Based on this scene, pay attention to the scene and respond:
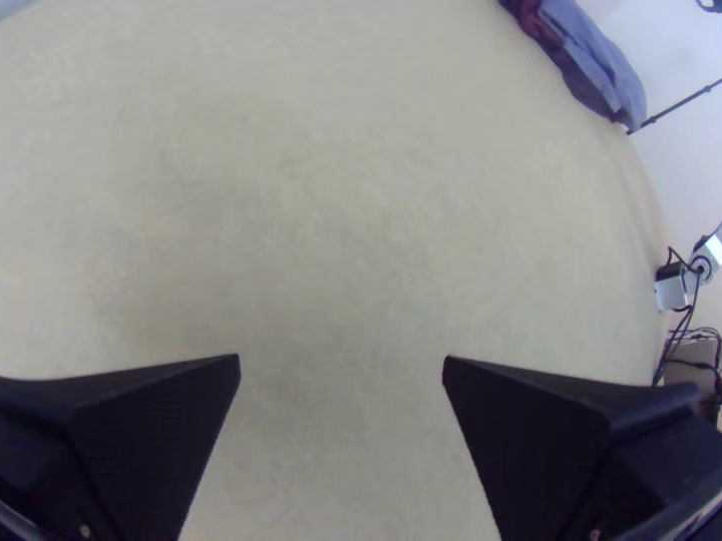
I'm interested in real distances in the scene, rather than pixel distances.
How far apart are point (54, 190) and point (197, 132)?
9.8cm

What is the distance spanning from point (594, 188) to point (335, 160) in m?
0.375

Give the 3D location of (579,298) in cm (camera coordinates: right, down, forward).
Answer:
(22.4, 2.7, 30.4)

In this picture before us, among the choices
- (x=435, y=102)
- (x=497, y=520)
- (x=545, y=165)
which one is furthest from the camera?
(x=545, y=165)

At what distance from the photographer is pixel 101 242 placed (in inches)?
5.83

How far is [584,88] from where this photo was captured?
45.6cm

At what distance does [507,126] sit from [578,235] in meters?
0.141

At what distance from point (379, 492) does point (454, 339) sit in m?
0.111

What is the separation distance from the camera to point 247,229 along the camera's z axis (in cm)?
18.4

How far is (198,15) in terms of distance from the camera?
0.671 ft

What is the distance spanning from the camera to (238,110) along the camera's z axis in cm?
20.0

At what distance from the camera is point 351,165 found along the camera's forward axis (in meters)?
0.224

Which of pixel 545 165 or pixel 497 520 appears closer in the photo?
pixel 497 520

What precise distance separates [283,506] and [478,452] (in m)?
0.129

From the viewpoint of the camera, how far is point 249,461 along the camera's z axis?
15.5 cm

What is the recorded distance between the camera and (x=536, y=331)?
0.263 m

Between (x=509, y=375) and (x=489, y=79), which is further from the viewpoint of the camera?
(x=489, y=79)

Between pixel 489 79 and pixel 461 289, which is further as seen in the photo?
pixel 489 79

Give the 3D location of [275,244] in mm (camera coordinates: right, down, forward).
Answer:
(-48, -14, 189)

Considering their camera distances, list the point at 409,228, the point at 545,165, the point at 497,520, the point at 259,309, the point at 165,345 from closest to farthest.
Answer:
the point at 497,520, the point at 165,345, the point at 259,309, the point at 409,228, the point at 545,165

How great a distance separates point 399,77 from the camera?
269 mm

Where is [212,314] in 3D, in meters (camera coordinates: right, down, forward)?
(-0.077, 0.022, 0.166)

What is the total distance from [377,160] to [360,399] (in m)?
0.157
